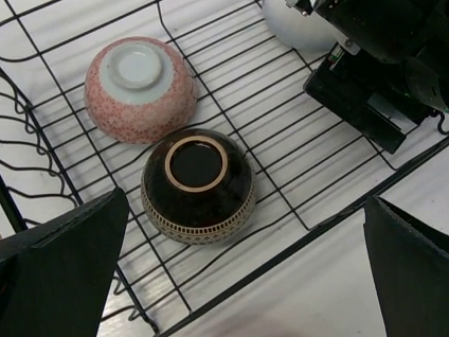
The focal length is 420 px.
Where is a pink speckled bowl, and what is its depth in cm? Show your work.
Position in the image: (139, 85)
Endpoints: (91, 117), (183, 63)
Size in pixels = √((183 − 91)² + (117 − 63)²) = 107 px
Actual size ≈ 10.6 cm
Depth = focal length × actual size / size in pixels = 420 × 10.6 / 107 = 41.6 cm
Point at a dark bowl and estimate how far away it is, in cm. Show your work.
Position in the image: (197, 185)
Endpoints: (198, 129), (198, 243)
Size in pixels = 243 − 129 = 114 px
Actual size ≈ 10.2 cm
Depth = focal length × actual size / size in pixels = 420 × 10.2 / 114 = 37.6 cm
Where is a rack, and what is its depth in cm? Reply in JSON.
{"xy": [14, 35], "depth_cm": 46.5}
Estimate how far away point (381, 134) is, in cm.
35.2
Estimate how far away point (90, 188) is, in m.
0.413
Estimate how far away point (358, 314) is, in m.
0.408
